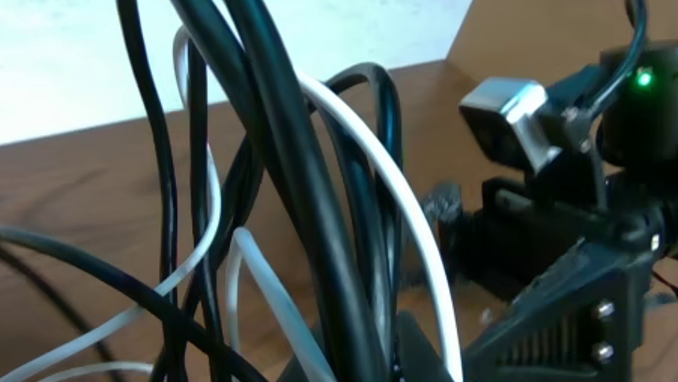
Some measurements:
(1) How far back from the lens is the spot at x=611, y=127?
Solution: 10.5 in
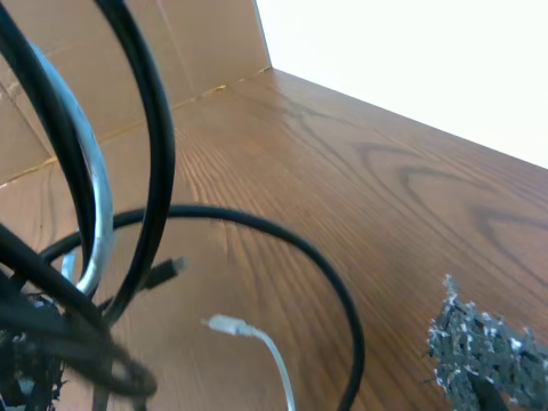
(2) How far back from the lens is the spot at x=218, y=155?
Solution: 25.7 in
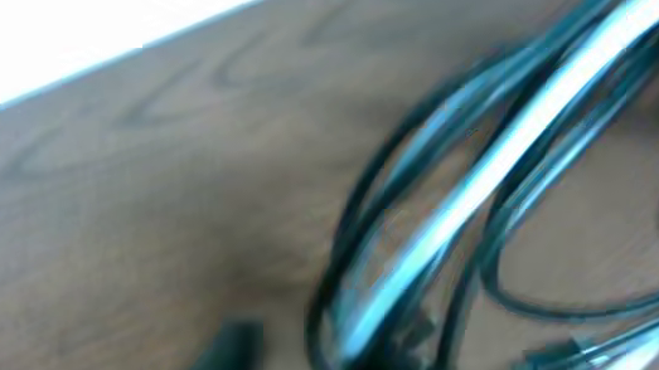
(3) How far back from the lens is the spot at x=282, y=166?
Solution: 13.7 in
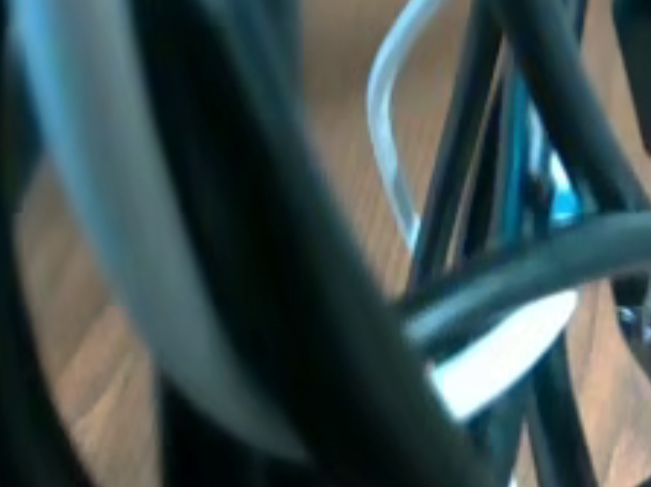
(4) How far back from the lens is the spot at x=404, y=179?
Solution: 16.5 in
